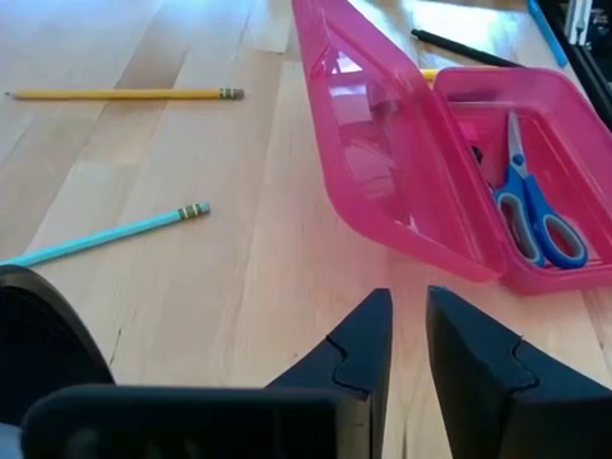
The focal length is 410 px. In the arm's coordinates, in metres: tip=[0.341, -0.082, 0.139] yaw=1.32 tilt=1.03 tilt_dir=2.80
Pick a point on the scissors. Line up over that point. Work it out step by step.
Scissors: at (532, 209)
Where the gripper would land: (336, 436)
Gap right in the picture ≈ 0.145 m
Gap up in the picture ≈ 0.161 m
Picture right, in the arm's axes = (cos(yaw), sin(yaw)) = (cos(1.32), sin(1.32)) = (0.248, 0.969)
Picture up, in the arm's axes = (-sin(yaw), cos(yaw)) = (-0.969, 0.248)
Move = gap right × picture right + gap up × picture up = 0.145 × (0.248, 0.969) + 0.161 × (-0.969, 0.248) = (-0.120, 0.180) m
New position = tip + move = (0.341, -0.082) + (-0.120, 0.180) = (0.221, 0.098) m
Distance to move = √((-0.120)² + 0.180²) = 0.216 m
Lined up to begin with (within 0.02 m)? 0.216 ≥ 0.02, so no
